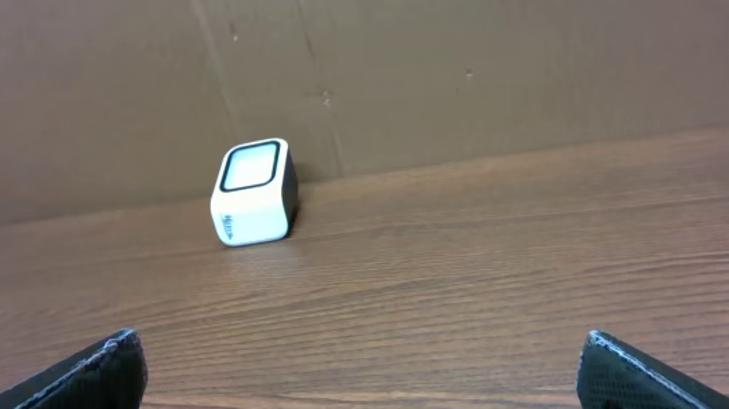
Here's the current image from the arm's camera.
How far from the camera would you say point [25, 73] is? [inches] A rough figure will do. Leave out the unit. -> 27
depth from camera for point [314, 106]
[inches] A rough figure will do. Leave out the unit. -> 25
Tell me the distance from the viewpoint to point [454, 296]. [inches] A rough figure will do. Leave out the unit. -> 15
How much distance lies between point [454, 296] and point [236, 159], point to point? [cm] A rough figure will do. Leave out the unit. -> 34
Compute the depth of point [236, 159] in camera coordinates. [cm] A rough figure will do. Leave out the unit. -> 57
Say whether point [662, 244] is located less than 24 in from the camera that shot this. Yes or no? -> yes
